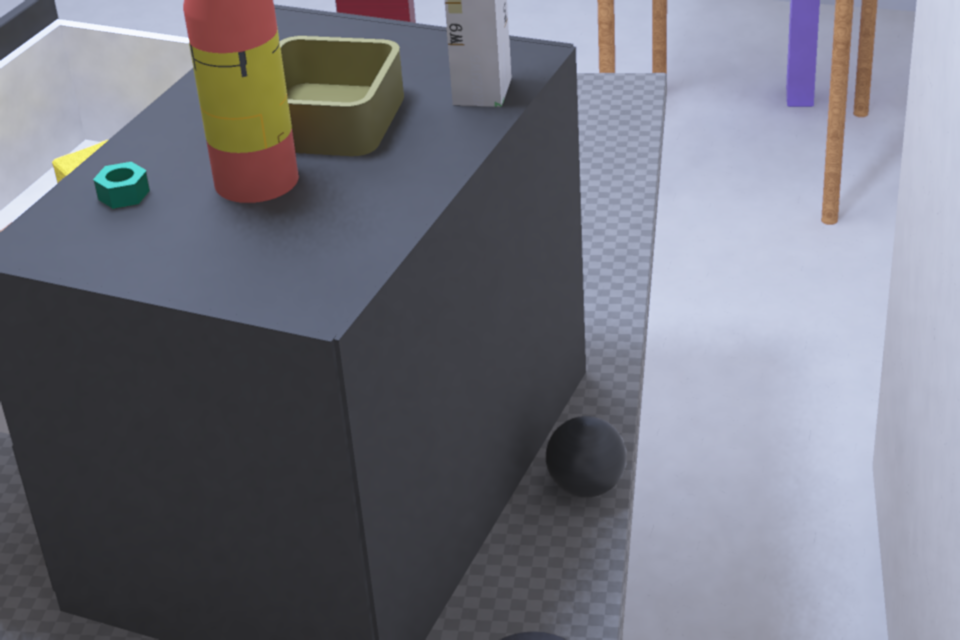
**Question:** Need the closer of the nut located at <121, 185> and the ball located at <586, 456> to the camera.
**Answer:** nut

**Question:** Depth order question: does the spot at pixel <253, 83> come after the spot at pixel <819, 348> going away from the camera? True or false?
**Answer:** false

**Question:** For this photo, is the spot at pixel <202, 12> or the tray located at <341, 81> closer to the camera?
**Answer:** spot at pixel <202, 12>

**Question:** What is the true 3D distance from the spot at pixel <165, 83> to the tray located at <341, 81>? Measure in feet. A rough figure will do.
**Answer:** 1

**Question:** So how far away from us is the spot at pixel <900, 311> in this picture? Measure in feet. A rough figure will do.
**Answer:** 7

